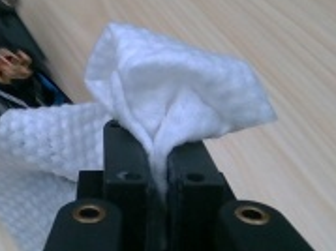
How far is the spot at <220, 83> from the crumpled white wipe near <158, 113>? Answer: Measured point to point, the spot at <220, 83> and the crumpled white wipe near <158, 113> are 1.5 centimetres apart.
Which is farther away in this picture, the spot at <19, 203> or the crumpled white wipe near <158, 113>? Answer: Comparing how far the spot at <19, 203> and the crumpled white wipe near <158, 113> are from the camera, the farther is the spot at <19, 203>.
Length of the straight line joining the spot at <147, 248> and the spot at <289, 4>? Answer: A straight line from the spot at <147, 248> to the spot at <289, 4> would be 26.5 centimetres long.
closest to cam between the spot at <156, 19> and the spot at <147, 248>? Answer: Of the spot at <156, 19> and the spot at <147, 248>, the lower depth value goes to the spot at <147, 248>.
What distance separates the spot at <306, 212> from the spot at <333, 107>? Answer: The 3D distance between the spot at <306, 212> and the spot at <333, 107> comes to 7.3 centimetres.
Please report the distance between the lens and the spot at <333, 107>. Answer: From the lens, the spot at <333, 107> is about 24.3 centimetres away.
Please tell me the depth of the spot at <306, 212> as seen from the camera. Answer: The estimated depth of the spot at <306, 212> from the camera is 19.8 centimetres.
